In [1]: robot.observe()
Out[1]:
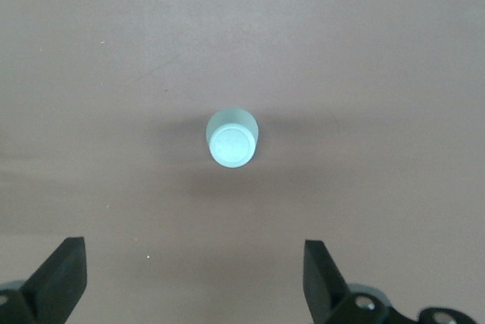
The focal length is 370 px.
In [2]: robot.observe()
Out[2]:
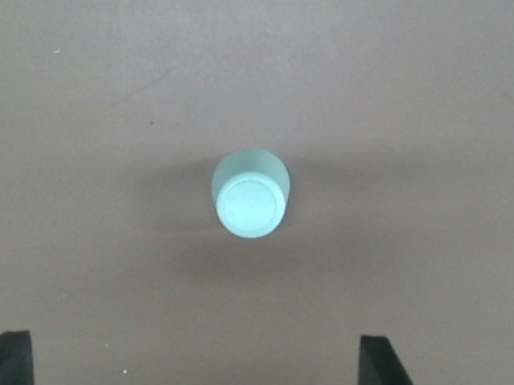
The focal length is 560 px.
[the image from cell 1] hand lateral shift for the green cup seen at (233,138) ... right: 1.0 inches
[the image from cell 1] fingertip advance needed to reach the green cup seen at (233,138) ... 11.4 inches
